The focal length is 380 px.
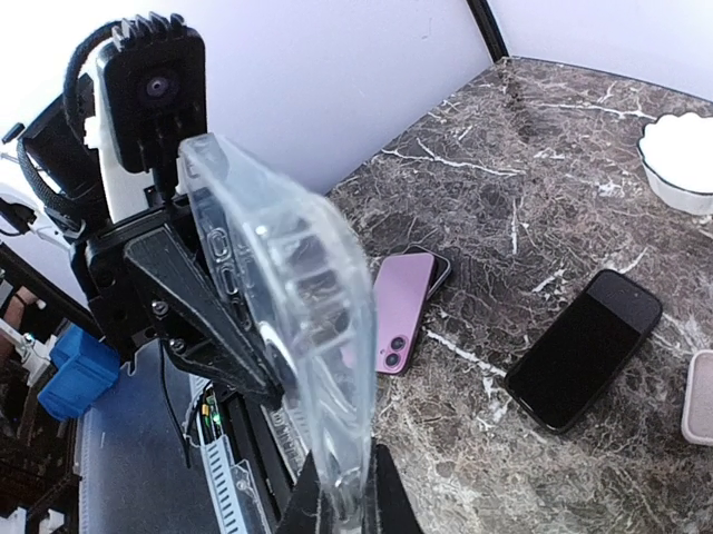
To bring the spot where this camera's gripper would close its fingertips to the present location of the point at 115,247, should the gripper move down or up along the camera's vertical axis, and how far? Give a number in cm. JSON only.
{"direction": "up", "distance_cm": 6.0}

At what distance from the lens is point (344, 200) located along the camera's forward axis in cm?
62.3

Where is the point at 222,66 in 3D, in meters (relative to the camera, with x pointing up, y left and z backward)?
(0.331, 0.203, -0.544)

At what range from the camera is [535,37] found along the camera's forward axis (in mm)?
586

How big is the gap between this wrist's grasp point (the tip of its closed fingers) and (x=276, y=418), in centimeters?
35.1

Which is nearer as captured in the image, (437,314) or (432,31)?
(437,314)

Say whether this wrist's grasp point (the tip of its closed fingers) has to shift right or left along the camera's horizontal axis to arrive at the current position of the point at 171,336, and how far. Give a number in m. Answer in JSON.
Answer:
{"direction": "left", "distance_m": 0.075}

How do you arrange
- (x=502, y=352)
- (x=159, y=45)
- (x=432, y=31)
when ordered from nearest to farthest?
(x=159, y=45) < (x=502, y=352) < (x=432, y=31)

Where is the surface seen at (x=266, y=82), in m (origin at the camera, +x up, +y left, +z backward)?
(0.314, 0.134, -0.587)

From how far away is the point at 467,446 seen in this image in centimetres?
28.9

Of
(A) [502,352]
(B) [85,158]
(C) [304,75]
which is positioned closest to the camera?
(B) [85,158]

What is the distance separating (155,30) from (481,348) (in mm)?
345

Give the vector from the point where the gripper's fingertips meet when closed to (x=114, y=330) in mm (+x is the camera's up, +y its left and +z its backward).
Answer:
(23, 108, -60)

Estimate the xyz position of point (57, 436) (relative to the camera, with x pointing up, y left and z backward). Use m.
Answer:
(-1.412, 2.415, -2.344)

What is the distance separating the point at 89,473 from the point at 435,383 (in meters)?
0.667

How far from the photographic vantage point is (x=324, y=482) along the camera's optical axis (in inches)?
2.89

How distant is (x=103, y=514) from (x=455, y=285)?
0.656m

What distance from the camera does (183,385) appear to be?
1.796ft

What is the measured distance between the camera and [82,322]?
0.628 meters

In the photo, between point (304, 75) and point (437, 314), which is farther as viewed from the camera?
point (304, 75)

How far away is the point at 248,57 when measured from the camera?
0.554 m

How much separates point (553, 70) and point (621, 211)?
370 mm

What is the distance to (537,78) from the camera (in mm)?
558

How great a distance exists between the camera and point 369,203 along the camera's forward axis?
58.3 centimetres

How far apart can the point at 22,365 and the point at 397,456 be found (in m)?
1.277

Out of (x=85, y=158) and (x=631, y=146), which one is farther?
(x=631, y=146)

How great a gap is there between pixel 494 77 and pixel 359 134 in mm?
287
